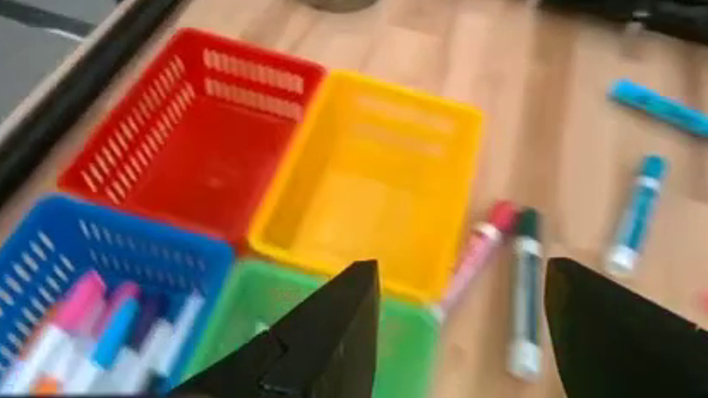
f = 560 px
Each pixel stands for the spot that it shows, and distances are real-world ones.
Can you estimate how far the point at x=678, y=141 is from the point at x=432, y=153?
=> About 228 mm
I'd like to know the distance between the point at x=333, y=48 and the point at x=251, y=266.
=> About 254 mm
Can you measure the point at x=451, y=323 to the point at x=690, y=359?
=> About 299 mm
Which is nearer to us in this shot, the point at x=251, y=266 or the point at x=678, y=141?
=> The point at x=251, y=266
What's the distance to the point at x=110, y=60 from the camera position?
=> About 449 mm
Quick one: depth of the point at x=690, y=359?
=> About 62 mm
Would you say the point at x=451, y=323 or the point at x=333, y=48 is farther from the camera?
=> The point at x=333, y=48
